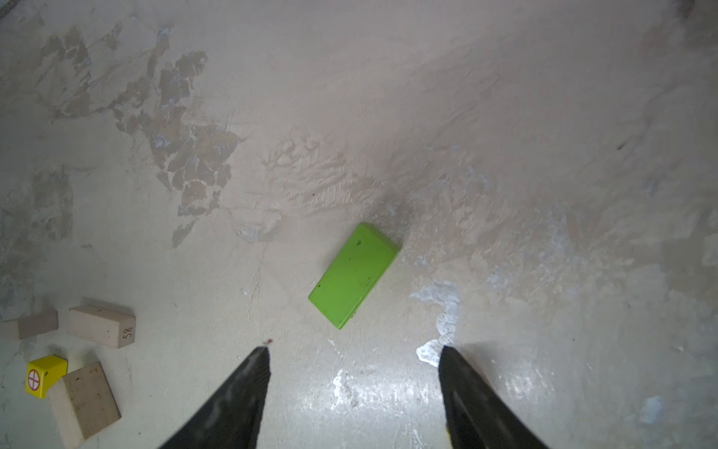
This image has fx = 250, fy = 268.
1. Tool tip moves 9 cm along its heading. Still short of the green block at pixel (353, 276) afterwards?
No.
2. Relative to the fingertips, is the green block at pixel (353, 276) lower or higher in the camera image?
Higher.
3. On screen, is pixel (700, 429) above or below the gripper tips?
Below.
